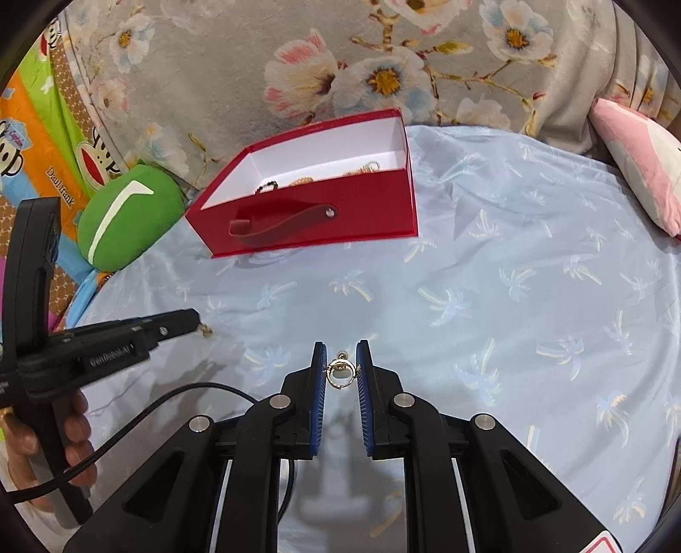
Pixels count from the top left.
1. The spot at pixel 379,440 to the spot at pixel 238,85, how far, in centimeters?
It comes to 64 centimeters.
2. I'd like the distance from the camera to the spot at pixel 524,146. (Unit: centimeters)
Estimated at 37 centimeters.
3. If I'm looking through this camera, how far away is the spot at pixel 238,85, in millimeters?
It's about 418 millimeters away.
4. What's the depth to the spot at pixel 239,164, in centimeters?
It's roughly 46 centimeters from the lens.
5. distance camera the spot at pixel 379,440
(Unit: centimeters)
Roughly 6 centimeters.
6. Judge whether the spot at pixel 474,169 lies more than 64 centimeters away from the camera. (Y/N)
N
